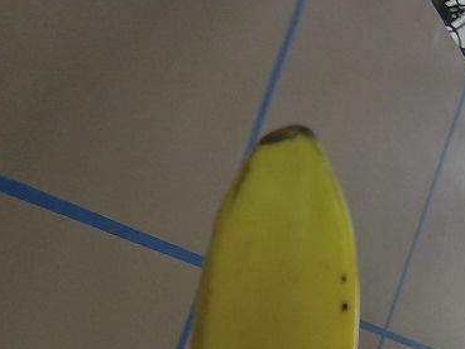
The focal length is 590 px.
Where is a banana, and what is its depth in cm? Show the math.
Pixel: (274, 343)
Edges: (197, 307), (357, 318)
Size in the image = sqrt((357 - 197)**2 + (318 - 307)**2) = 160 px
Actual size ~ 3.7 cm
Depth = focal length * actual size / size in the image = 590 * 3.7 / 160 = 13.6 cm
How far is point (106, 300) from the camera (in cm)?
44.9
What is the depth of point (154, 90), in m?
0.440
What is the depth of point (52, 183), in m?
0.395
